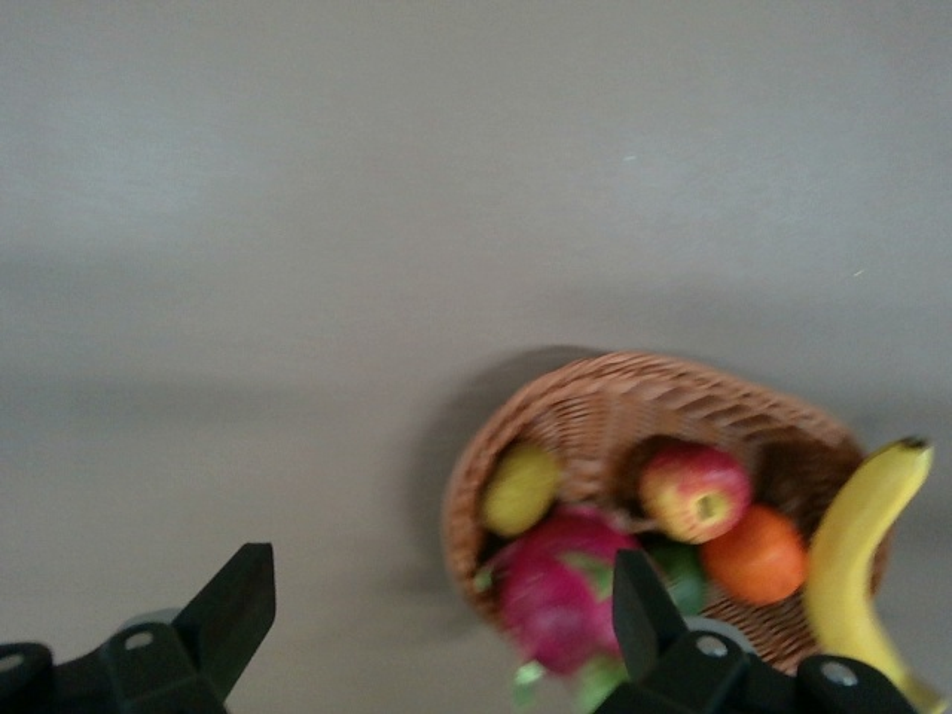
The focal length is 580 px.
how wide would u say the apple at (695, 490) is
Report lengths in millimeters.
72 millimetres
For a two-finger grasp, how wide is the orange fruit at (754, 561)? Report lengths in millimeters.
68 millimetres
how far away is the banana at (887, 479) from the camera in this shot
Report lengths in millimeters.
387 millimetres
how far away is the apple at (695, 490) from the camera in this shot
Report lengths in millimeters.
399 millimetres
